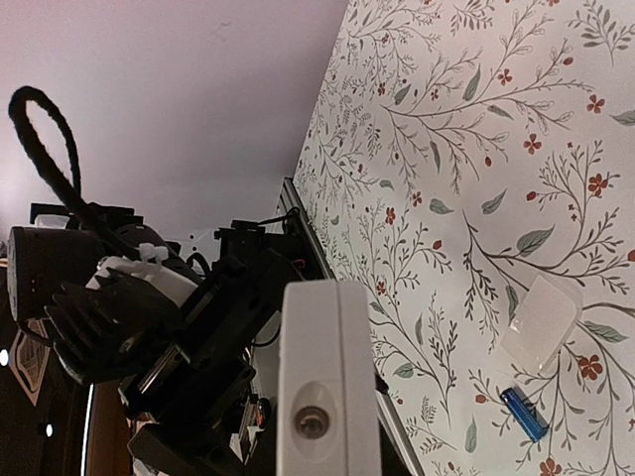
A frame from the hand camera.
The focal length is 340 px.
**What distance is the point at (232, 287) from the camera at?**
Close to 6.4 in.

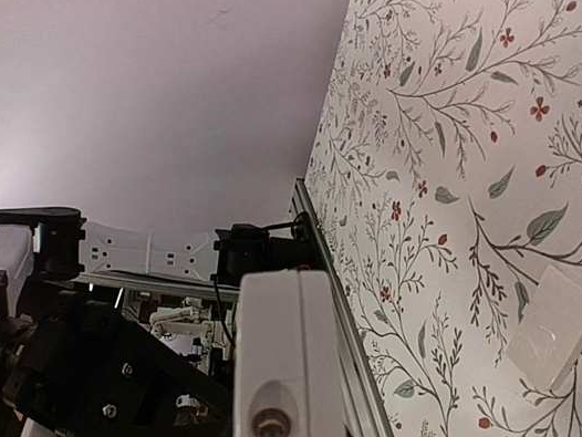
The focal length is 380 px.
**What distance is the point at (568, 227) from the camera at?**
Close to 6.0 in.

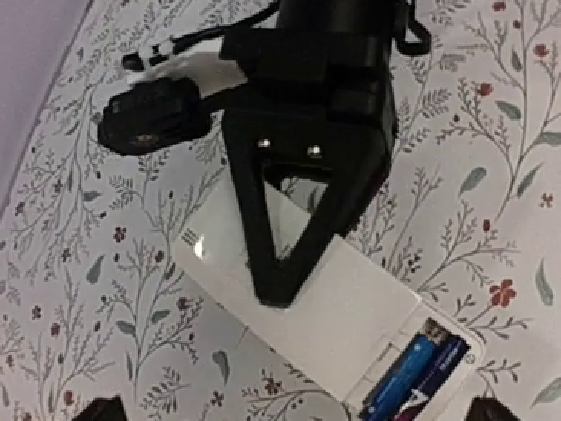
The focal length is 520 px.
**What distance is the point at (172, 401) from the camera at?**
Close to 16.2 in.

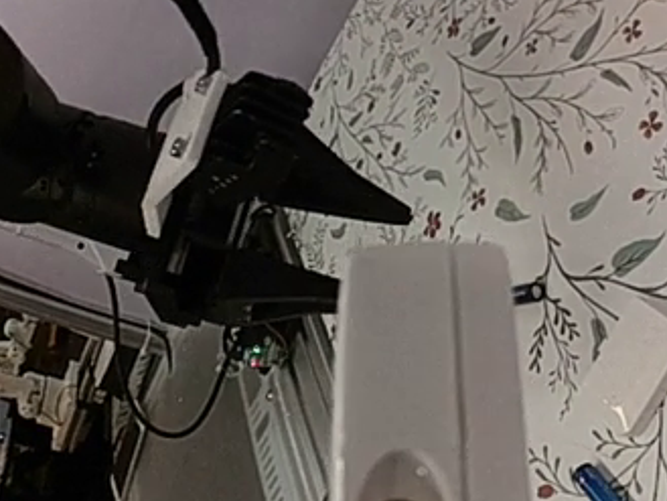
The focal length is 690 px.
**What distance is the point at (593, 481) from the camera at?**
Close to 10.8 in.

